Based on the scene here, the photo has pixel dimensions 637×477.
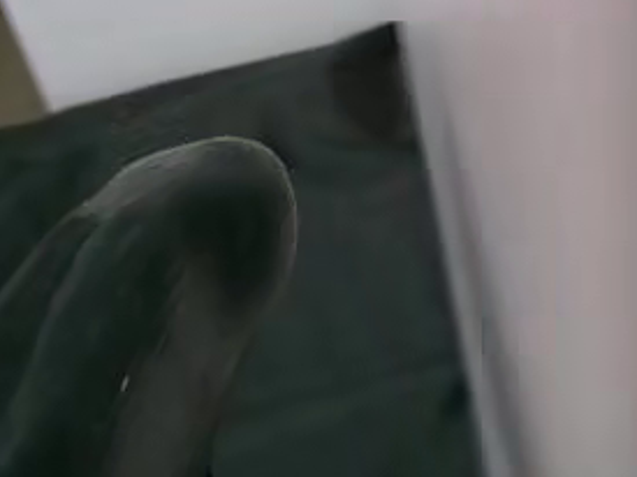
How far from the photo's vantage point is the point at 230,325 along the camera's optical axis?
0.08 meters

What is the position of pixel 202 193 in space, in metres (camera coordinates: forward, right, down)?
(0.086, -0.010, -0.004)

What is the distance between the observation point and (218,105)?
50.1cm

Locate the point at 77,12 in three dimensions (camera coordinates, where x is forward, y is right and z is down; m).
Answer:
(0.550, -0.133, -0.128)

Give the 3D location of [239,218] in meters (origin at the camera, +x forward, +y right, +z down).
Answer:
(0.088, -0.007, -0.002)

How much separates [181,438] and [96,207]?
2.3 centimetres

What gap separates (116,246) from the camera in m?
0.08

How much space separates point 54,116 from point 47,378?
483mm

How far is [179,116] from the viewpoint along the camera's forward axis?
1.628 feet

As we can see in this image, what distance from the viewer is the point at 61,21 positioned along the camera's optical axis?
552 mm

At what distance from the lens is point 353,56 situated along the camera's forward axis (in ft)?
1.70

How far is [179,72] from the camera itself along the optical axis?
568mm

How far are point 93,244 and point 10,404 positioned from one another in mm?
15

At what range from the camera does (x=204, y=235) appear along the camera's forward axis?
0.271 ft

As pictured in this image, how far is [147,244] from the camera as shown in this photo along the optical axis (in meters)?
0.08
